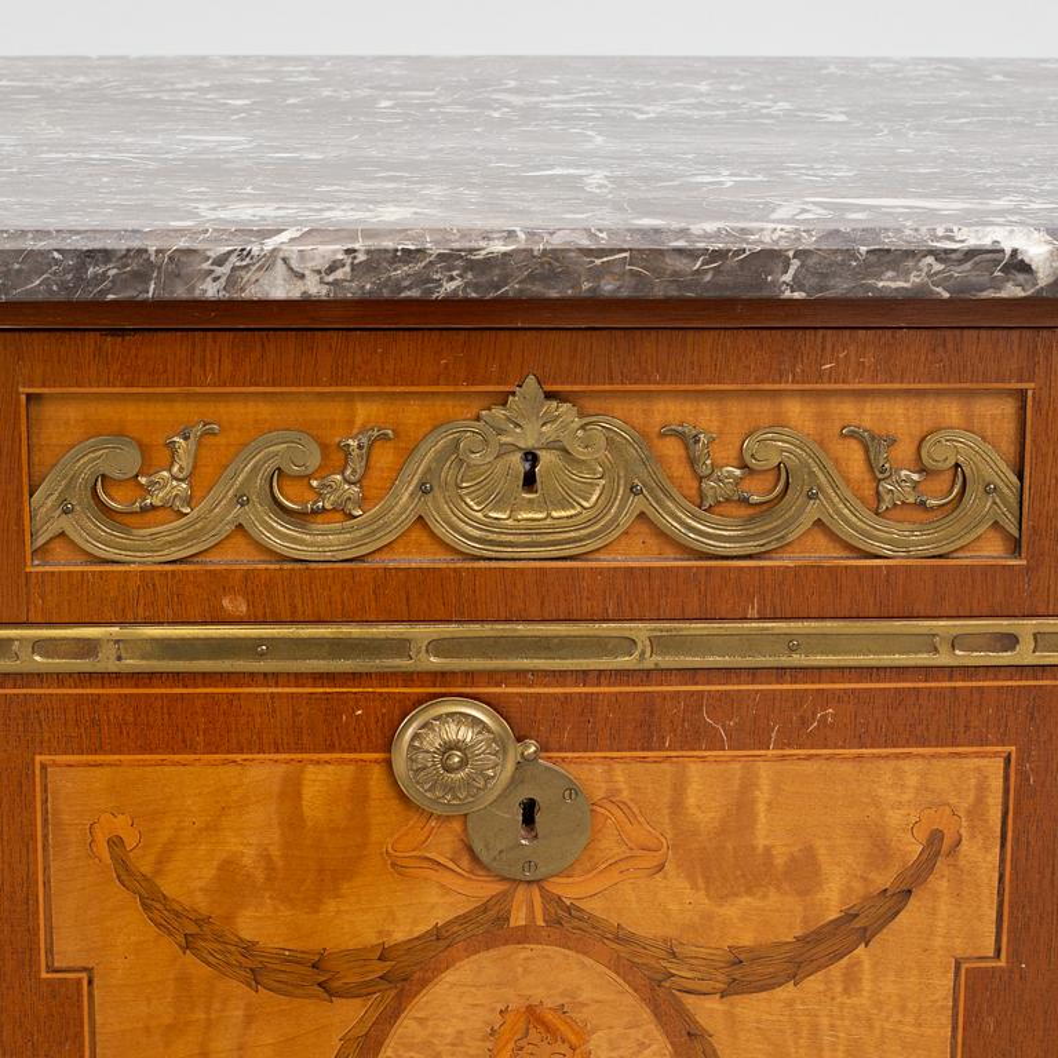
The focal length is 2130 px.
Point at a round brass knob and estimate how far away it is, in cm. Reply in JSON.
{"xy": [453, 755], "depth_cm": 81.7}
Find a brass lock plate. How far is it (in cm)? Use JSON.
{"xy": [492, 787], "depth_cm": 82.4}
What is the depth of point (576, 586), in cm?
81.5
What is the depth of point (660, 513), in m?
0.81
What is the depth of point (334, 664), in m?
0.81
